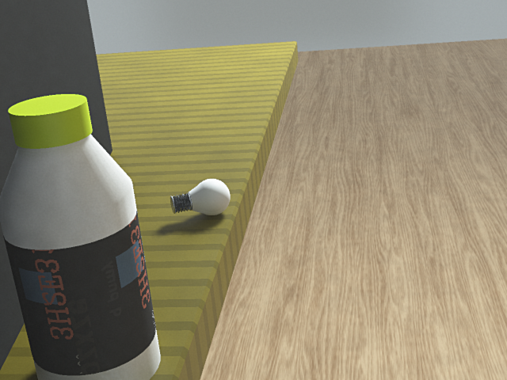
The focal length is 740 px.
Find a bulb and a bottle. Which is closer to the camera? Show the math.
Bulb: at (203, 199), depth ≈ 46.6 cm
Bottle: at (76, 248), depth ≈ 28.2 cm
Depths: 28.2 < 46.6
Answer: bottle
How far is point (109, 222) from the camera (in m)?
0.286
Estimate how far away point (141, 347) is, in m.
0.312
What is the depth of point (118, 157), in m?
0.605
